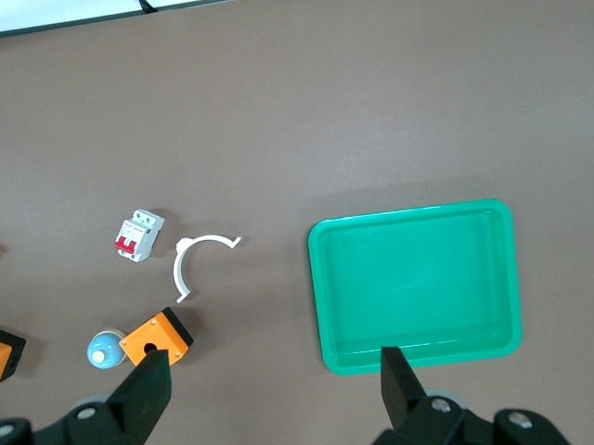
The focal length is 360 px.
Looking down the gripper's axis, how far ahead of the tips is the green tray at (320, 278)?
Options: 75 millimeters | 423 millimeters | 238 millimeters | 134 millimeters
423 millimeters
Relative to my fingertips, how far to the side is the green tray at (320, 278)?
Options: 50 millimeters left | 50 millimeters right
50 millimeters right
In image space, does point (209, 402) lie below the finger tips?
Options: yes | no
yes
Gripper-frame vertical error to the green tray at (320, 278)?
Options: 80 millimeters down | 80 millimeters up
80 millimeters down
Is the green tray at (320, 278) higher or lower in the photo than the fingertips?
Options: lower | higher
higher
